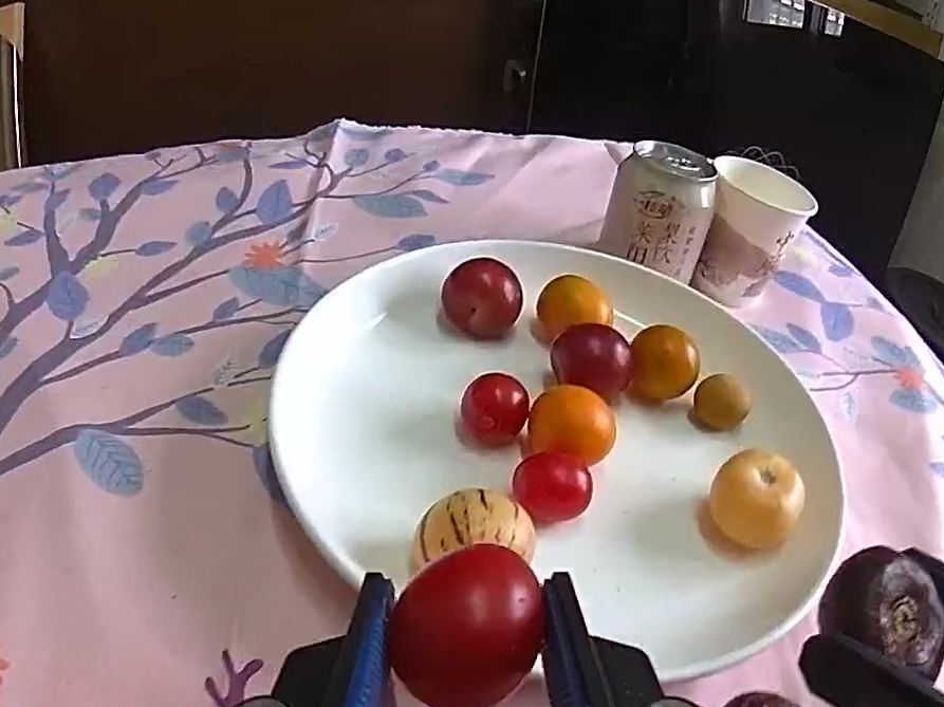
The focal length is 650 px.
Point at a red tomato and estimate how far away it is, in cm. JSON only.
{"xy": [469, 627], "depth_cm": 10.6}
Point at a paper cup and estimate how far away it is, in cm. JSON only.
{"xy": [755, 230], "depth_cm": 35.4}
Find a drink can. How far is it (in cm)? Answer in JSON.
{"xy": [660, 209], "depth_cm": 34.5}
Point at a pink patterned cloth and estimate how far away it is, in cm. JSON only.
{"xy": [52, 373], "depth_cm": 28.3}
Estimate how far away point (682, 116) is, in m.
1.006
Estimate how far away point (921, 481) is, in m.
0.298
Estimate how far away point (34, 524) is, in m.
0.227
